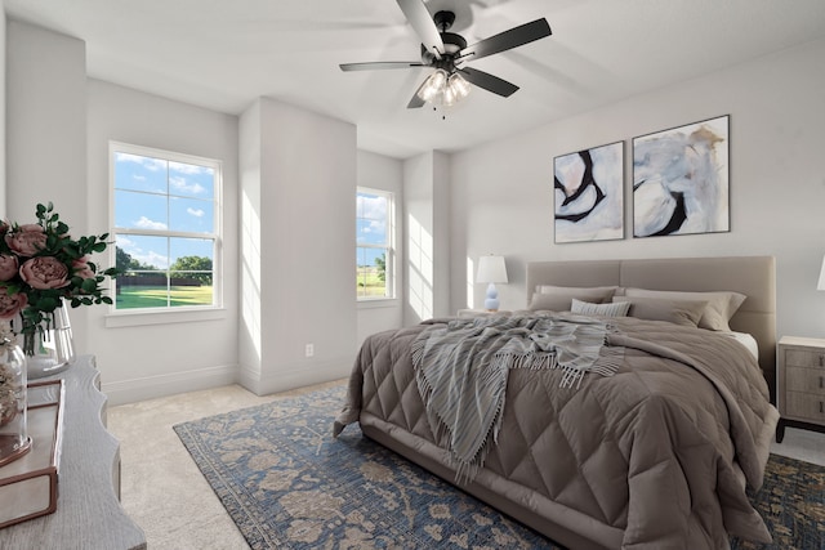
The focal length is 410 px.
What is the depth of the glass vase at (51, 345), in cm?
144.9
